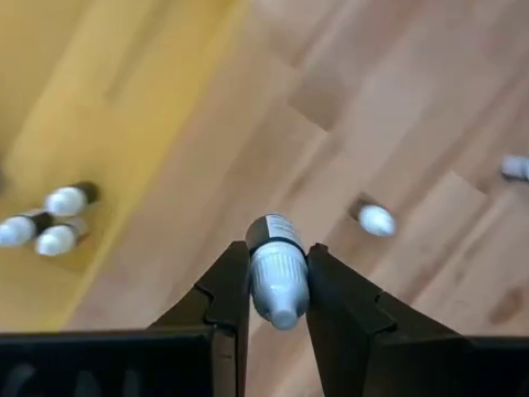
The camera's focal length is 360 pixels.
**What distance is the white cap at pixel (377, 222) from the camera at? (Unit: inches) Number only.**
8.9

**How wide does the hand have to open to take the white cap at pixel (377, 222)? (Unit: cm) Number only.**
2.2

